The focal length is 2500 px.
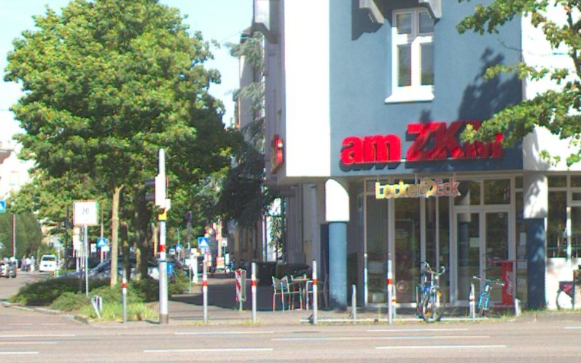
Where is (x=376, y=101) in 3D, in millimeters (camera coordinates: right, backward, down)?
(1915, -55753, -1770)

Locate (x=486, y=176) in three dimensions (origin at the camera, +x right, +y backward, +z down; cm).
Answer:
(446, -5679, -12)

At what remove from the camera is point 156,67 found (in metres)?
69.4

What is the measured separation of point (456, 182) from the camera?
178ft

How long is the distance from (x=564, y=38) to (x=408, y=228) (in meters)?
9.00

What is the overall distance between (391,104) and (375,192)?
11343 millimetres

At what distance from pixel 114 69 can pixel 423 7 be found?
15142 mm

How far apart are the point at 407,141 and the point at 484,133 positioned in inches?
79.0

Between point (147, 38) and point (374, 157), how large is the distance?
16.8m

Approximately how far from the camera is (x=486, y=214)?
61.1 m

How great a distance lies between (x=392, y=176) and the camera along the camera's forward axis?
190 feet

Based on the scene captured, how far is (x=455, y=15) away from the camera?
54.1 metres

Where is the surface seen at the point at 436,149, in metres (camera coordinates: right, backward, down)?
(3.17, -54.34, -0.71)

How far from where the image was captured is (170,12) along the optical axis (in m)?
70.3

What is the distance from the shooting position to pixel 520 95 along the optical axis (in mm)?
53012

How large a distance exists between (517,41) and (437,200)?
831 centimetres

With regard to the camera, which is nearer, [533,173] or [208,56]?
[533,173]

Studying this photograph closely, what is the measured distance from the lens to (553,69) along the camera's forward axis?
4343 centimetres

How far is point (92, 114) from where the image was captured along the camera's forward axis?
6892 centimetres
